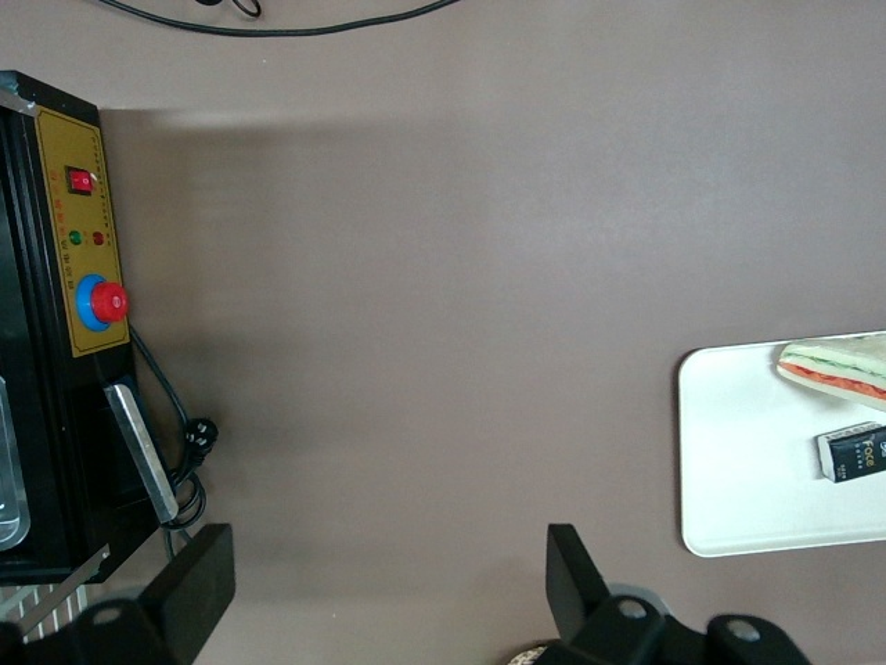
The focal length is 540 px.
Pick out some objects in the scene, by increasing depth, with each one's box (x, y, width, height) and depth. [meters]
- black machine: [0, 72, 174, 514], 0.472 m
- sandwich: [777, 334, 109, 77], 0.540 m
- small black box: [817, 423, 69, 59], 0.604 m
- white tray: [678, 342, 208, 215], 0.635 m

